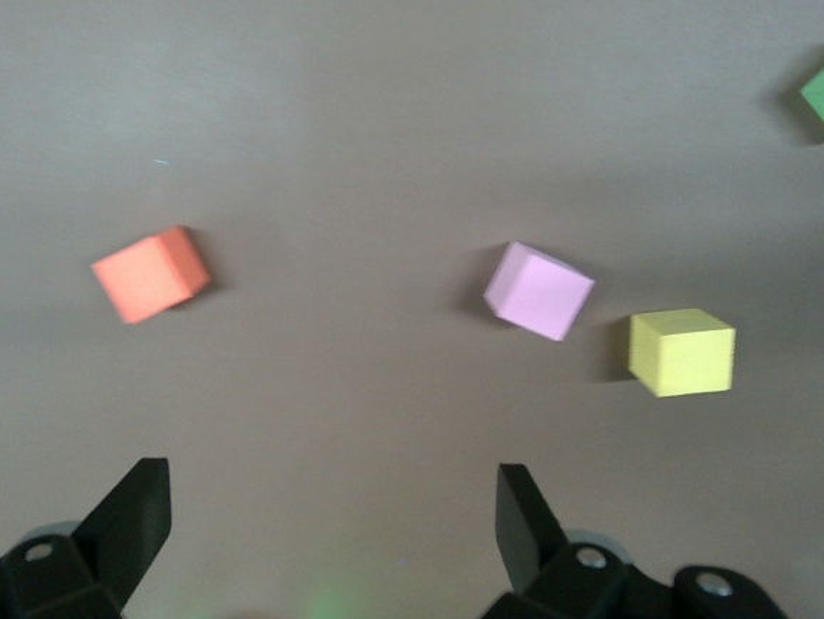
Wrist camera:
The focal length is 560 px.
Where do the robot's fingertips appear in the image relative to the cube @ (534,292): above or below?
The robot's fingertips appear below the cube @ (534,292) in the image.
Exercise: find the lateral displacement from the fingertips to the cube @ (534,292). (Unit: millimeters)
Roughly 151 mm right.
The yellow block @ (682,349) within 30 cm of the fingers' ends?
no
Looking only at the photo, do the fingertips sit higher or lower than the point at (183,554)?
In the photo, the fingertips appear higher than the point at (183,554).
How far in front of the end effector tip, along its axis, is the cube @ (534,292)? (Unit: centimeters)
31.4 cm ahead.
